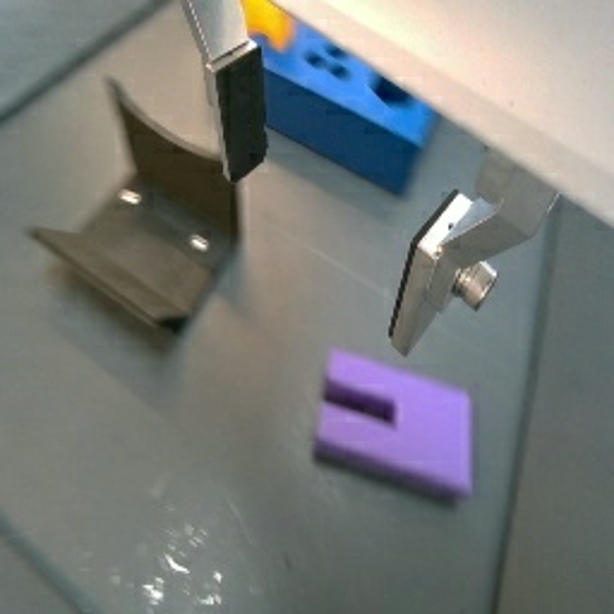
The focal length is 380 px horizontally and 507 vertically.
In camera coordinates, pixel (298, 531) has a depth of 9.3 in.
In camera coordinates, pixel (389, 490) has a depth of 9.8 in.
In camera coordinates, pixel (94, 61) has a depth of 16.9 in.
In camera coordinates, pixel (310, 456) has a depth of 10.1 in.
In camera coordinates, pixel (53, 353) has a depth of 10.8 in.
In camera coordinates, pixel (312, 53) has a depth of 14.9 in.
